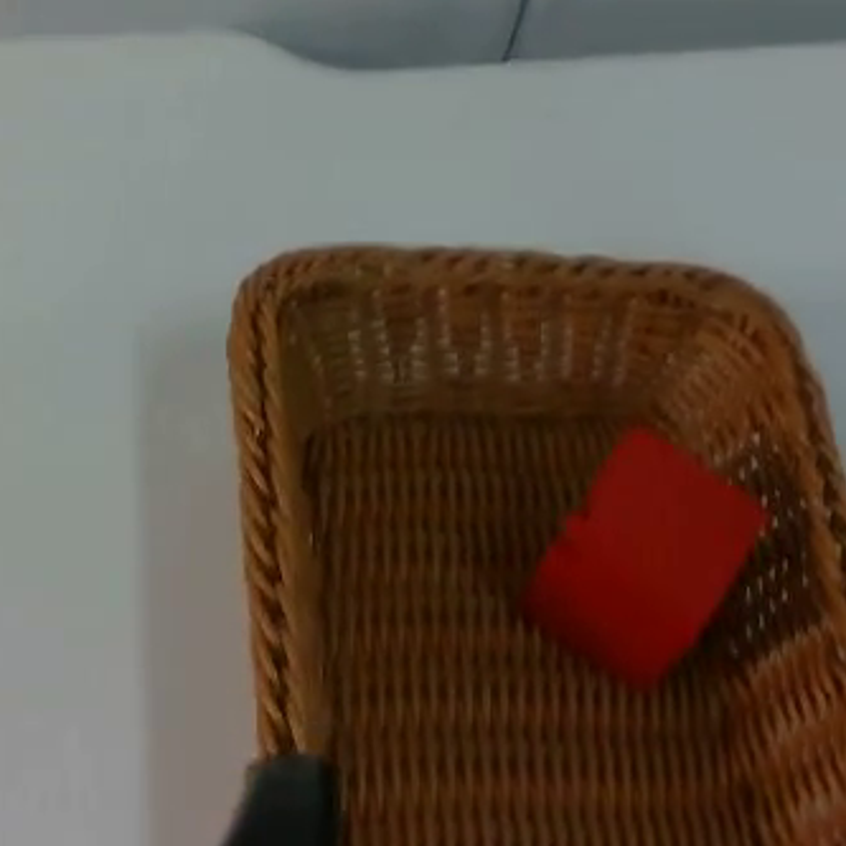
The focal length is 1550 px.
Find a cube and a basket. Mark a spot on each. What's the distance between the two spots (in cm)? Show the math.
Cube: pixel (646, 555), depth ≈ 44.8 cm
Basket: pixel (283, 534), depth ≈ 43.9 cm
Offset in the image plane ≈ 10.5 cm
Depth offset = 44.8 − 43.9 = 0.9 cm
Total distance = √(offset in the image plane² + depth offset²) = √(10.5² + 0.9²) = 10.5 cm
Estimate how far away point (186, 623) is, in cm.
49.4
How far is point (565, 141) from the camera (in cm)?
64.4
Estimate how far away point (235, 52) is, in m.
0.65
